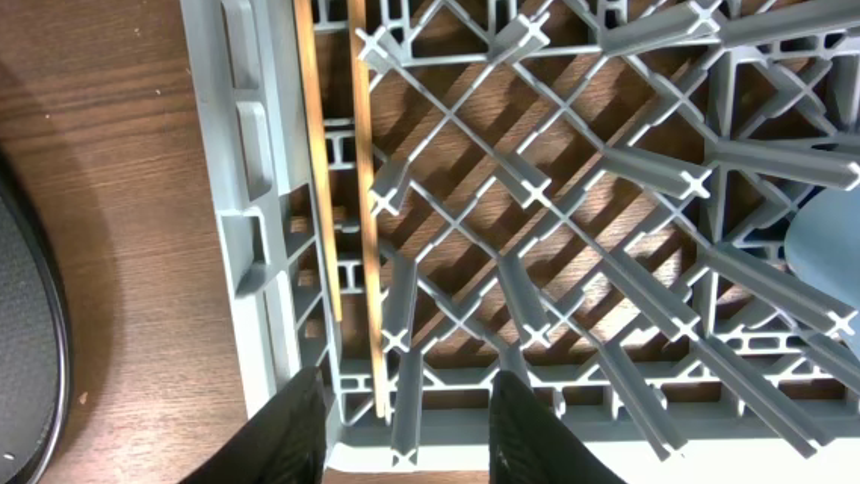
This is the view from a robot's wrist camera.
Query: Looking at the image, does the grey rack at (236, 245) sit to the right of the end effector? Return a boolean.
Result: False
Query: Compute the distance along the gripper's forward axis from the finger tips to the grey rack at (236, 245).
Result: Approx. 8.5 centimetres.
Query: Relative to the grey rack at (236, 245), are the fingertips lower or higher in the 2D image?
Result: Lower.
